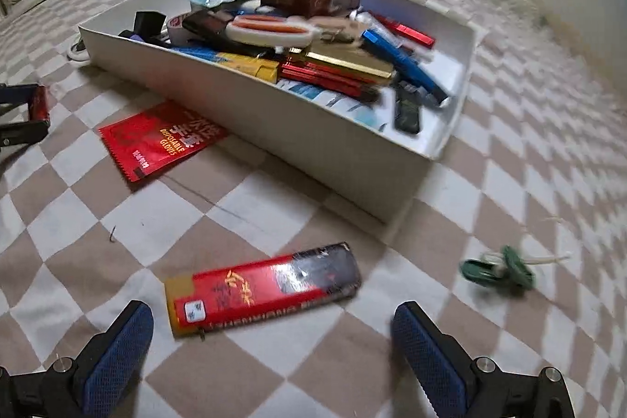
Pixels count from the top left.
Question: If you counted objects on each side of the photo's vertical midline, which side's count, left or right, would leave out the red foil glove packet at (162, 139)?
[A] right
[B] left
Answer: A

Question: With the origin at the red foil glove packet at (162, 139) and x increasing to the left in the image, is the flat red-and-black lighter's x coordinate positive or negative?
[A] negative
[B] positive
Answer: A

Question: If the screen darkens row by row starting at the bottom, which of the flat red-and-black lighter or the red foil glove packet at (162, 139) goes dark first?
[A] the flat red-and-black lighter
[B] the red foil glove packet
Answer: A

